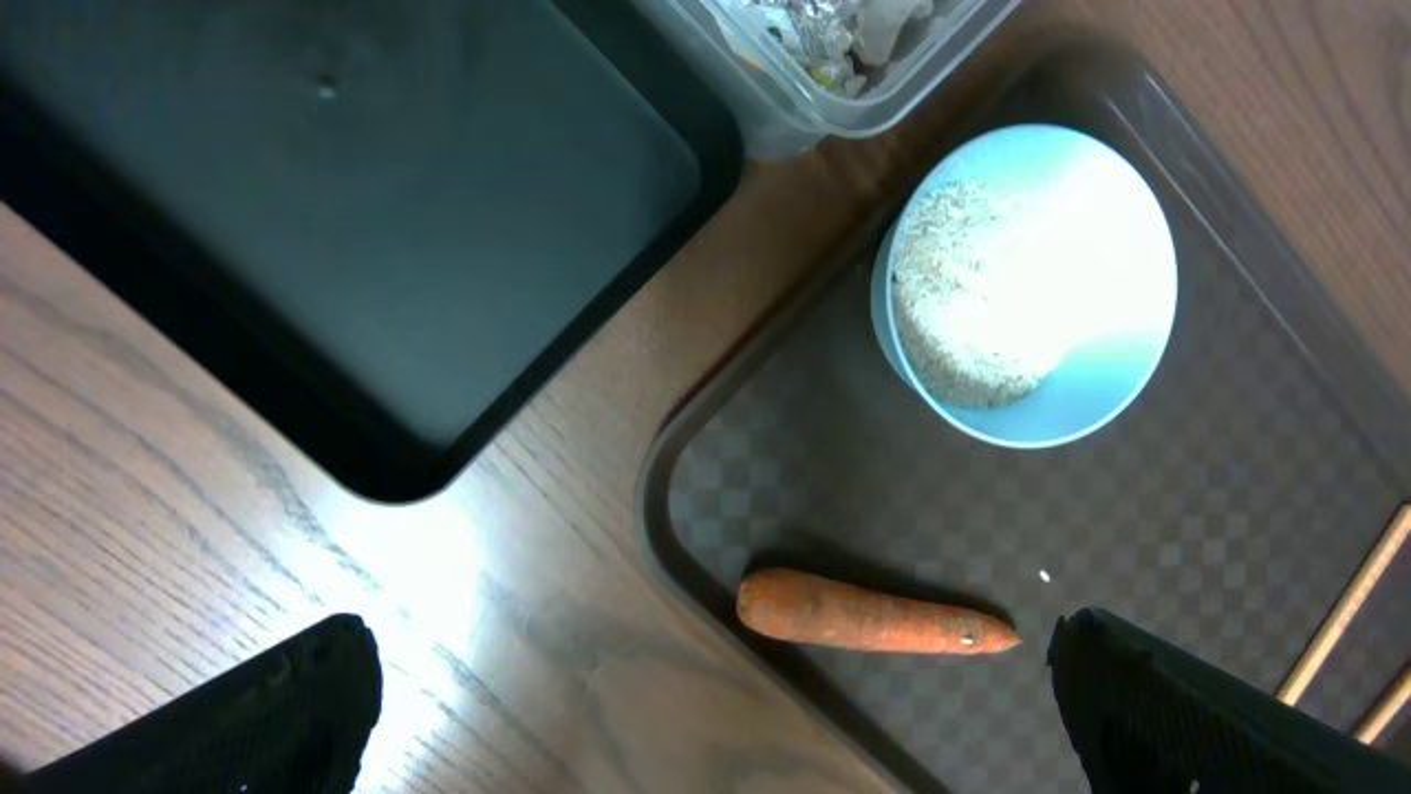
Prompt: How far is the light blue cup at (1037,162) to the small orange carrot at (801,607)?
Response: Best guess: 200 millimetres.

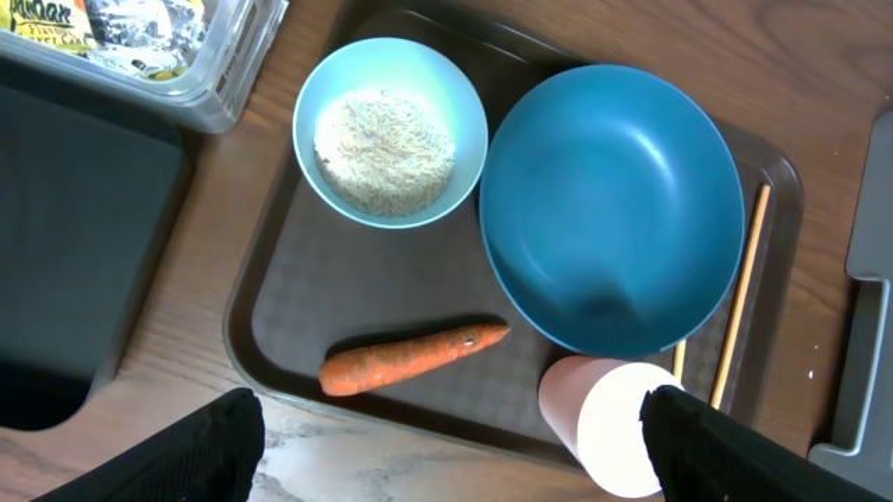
Prompt: How far is the small light blue bowl at (380,63) to the black tray at (332,293)?
Response: Best guess: 156 millimetres.

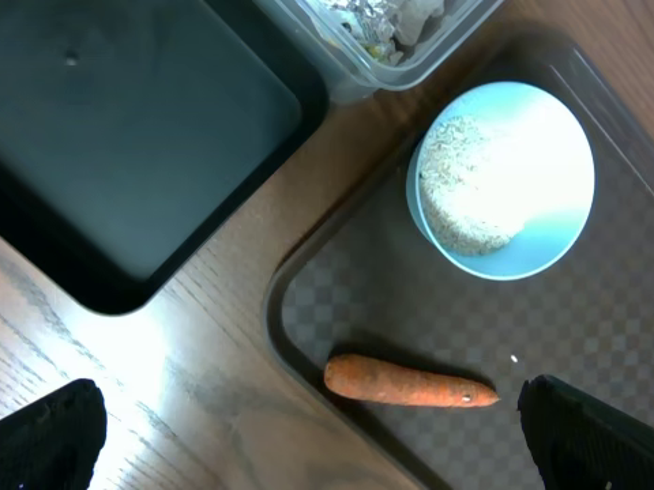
Prompt: How far is the black tray at (611,321) to the carrot at (368,380)?
Response: Best guess: 207 millimetres.

